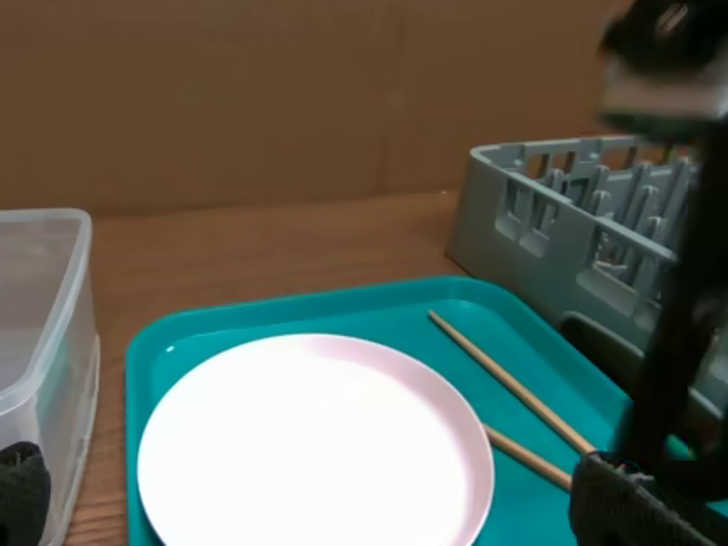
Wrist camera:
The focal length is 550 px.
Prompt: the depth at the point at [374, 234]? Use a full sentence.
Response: The point at [374, 234] lies at roughly 57.9 centimeters from the camera.

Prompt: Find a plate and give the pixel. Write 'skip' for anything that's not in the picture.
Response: [311, 456]

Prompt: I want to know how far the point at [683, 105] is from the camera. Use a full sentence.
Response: The photo places the point at [683, 105] at a depth of 14.6 centimeters.

